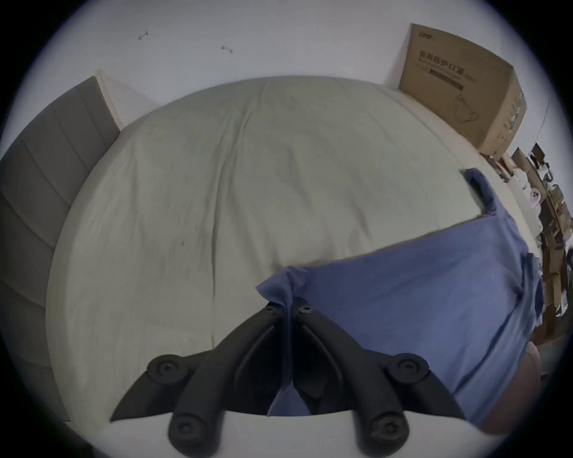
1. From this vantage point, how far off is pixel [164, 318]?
112 millimeters from the camera.
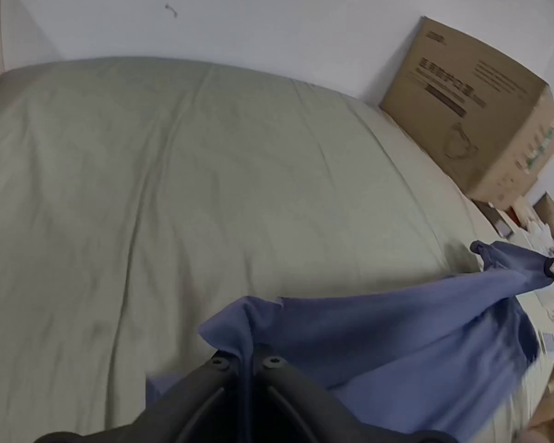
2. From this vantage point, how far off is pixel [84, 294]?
179 millimeters from the camera.
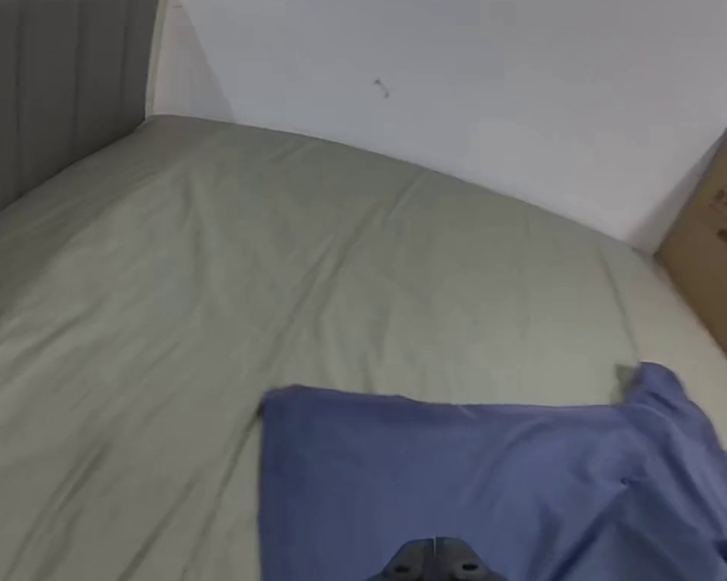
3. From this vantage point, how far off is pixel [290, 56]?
959 millimeters from the camera.
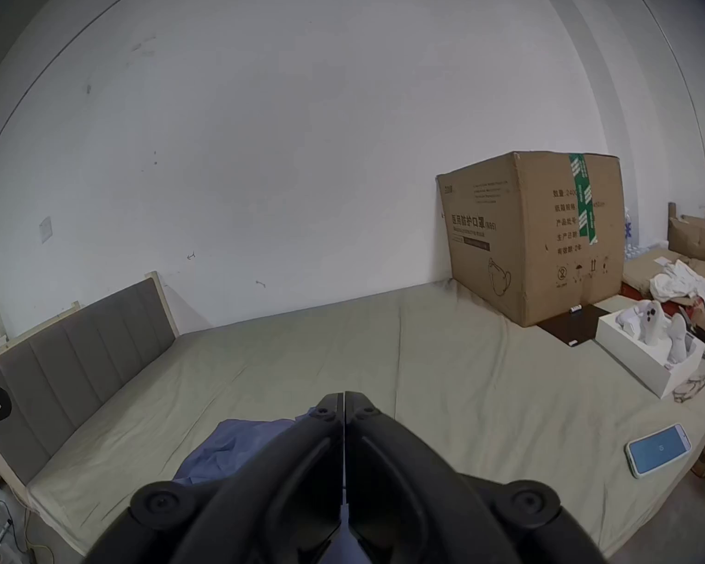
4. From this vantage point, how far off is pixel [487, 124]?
1056 millimeters from the camera.
